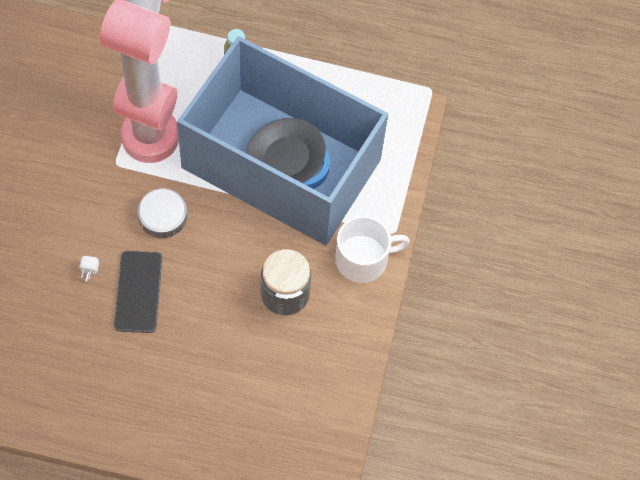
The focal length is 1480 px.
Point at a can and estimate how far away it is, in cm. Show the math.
Location: (162, 213)
Edge pixels: (162, 188), (162, 238)
Size in pixels = 238 − 188 = 50 px
Actual size ≈ 9.0 cm
Distance from the camera = focal length × actual size / size in pixels = 1480 × 9.0 / 50 = 266.4 cm
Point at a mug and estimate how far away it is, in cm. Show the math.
Location: (365, 248)
Edge pixels: (350, 279), (381, 223)
Size in pixels = √((381 − 350)² + (279 − 223)²) = 64 px
Actual size ≈ 11.0 cm
Distance from the camera = focal length × actual size / size in pixels = 1480 × 11.0 / 64 = 254.4 cm
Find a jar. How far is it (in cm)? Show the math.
Location: (285, 282)
Edge pixels: (261, 282), (310, 282)
Size in pixels = 310 − 261 = 49 px
Actual size ≈ 8.2 cm
Distance from the camera = focal length × actual size / size in pixels = 1480 × 8.2 / 49 = 247.7 cm
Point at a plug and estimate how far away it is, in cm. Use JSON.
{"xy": [88, 266], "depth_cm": 253.1}
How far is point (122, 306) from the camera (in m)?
2.522
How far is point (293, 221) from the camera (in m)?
2.581
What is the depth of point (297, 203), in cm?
251.0
